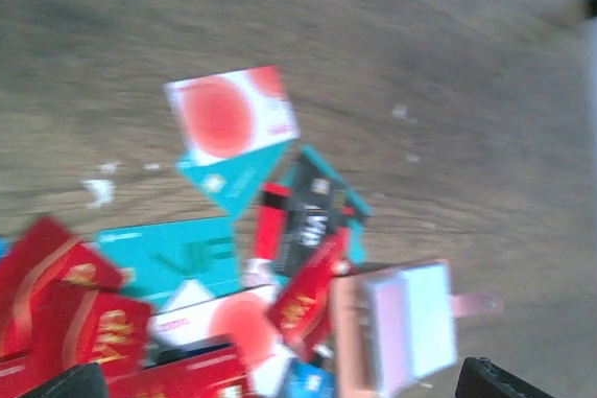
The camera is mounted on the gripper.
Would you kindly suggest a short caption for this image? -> Blurry pile of colourful cards and red packets
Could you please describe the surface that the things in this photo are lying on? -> They are lying on a worn, grey-brown surface that looks like wood, with a few pale marks on it.
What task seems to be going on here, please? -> Possibly sorting or picking up cards
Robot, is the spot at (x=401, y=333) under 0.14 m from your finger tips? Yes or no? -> no
